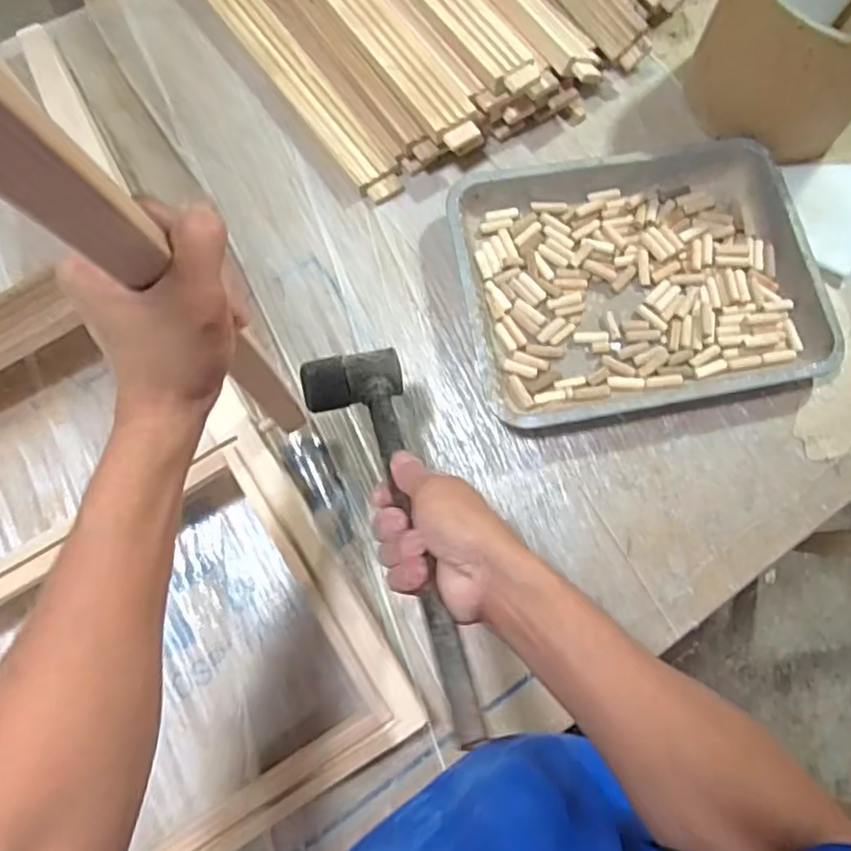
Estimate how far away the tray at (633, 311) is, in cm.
70.1
